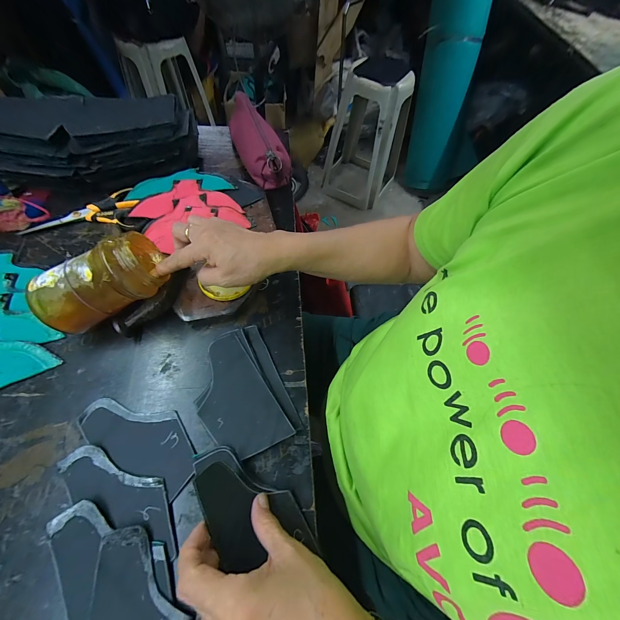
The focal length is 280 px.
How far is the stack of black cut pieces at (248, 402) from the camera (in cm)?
32.6
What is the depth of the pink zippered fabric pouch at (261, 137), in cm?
51.8
